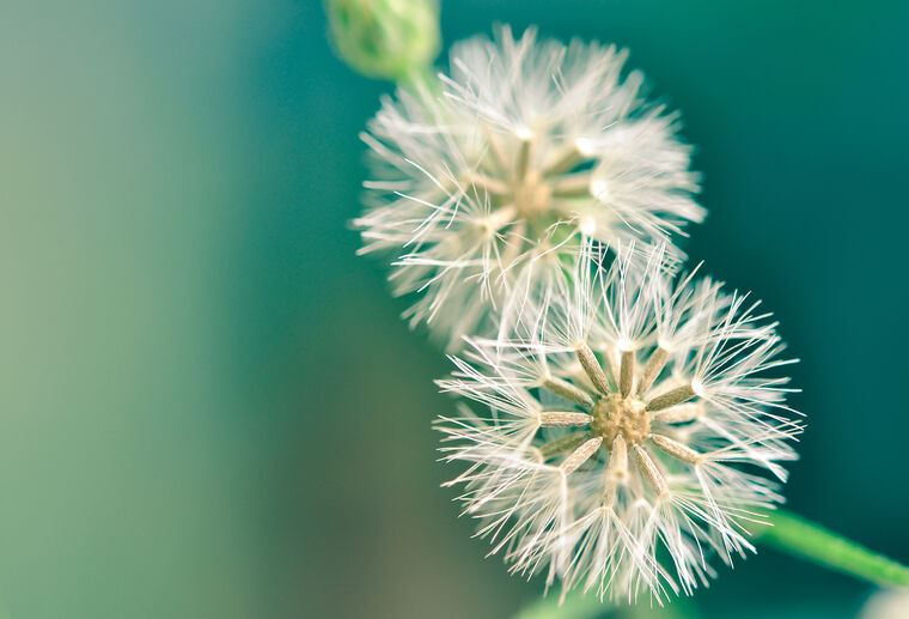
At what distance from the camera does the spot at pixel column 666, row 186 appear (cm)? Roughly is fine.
6 cm.
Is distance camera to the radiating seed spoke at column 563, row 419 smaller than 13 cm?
Yes.
